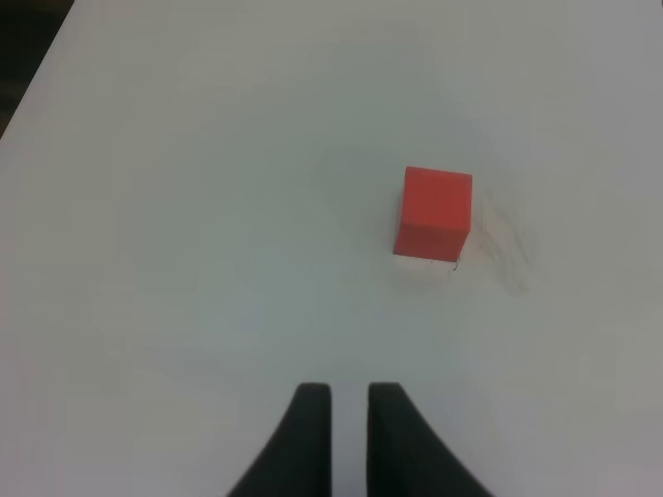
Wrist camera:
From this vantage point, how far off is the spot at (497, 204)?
About 16.0 inches from the camera.
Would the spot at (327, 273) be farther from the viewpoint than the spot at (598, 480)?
Yes.
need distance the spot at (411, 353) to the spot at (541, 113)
It's about 8.0 inches.
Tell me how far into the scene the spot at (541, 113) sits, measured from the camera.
I'd estimate 17.5 inches.
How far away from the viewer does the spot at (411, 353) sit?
The spot at (411, 353) sits about 14.0 inches away.
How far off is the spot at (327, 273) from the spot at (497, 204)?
My estimate is 4.7 inches.
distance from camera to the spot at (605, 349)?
I'd say 14.1 inches.
